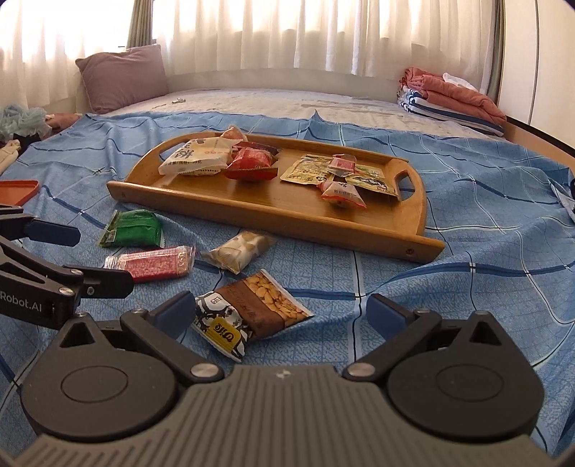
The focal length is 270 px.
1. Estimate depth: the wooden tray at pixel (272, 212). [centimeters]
about 23.9 centimeters
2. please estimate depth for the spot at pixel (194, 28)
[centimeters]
about 132.1 centimeters
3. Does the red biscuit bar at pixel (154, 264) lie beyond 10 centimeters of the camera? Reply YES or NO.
YES
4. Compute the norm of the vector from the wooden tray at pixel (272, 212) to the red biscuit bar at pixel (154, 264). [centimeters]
about 11.1 centimeters
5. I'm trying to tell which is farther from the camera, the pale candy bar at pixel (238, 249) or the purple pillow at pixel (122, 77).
the purple pillow
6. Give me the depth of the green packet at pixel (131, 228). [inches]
about 8.8 inches
